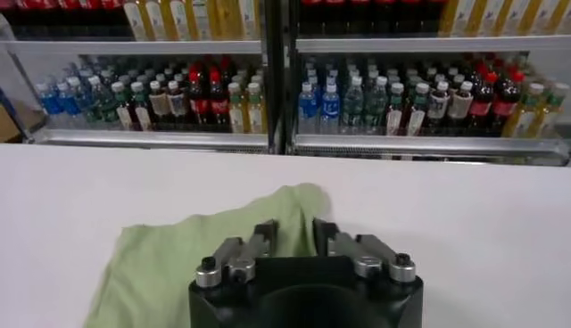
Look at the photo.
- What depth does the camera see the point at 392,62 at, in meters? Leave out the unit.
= 0.979
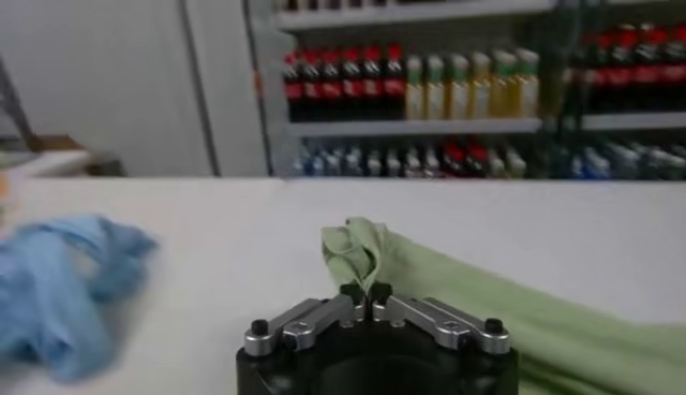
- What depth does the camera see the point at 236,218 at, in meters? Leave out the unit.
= 0.498
